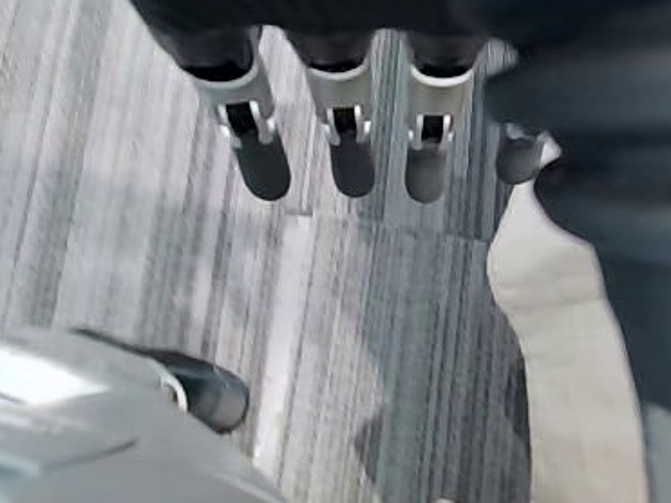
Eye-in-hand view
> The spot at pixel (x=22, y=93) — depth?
555 mm
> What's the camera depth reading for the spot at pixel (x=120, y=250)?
543 mm
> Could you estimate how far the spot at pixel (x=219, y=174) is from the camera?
558 mm
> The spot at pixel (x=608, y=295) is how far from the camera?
69 mm
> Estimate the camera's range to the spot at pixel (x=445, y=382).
538 mm
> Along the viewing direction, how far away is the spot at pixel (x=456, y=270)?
552 mm
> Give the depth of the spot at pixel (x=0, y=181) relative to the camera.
544 mm
